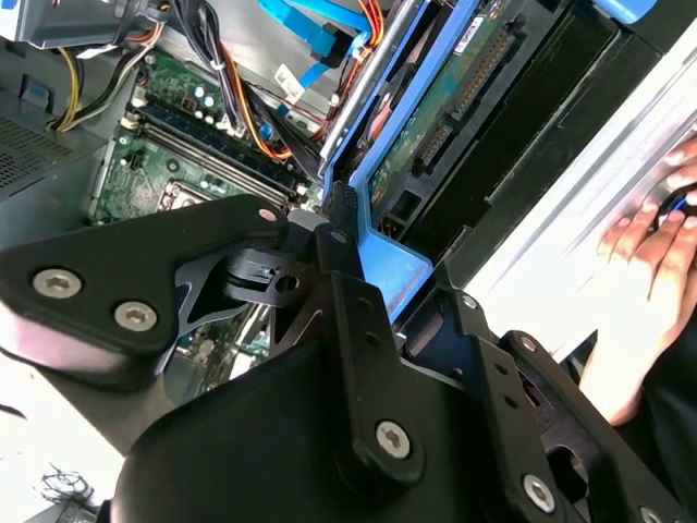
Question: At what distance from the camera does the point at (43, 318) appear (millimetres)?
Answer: 62 mm

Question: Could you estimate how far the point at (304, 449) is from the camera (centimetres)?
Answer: 6.5 cm

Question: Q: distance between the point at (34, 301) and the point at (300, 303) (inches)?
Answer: 2.4 in

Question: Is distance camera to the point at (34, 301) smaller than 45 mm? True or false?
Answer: false

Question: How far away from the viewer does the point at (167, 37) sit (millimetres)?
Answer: 328 mm

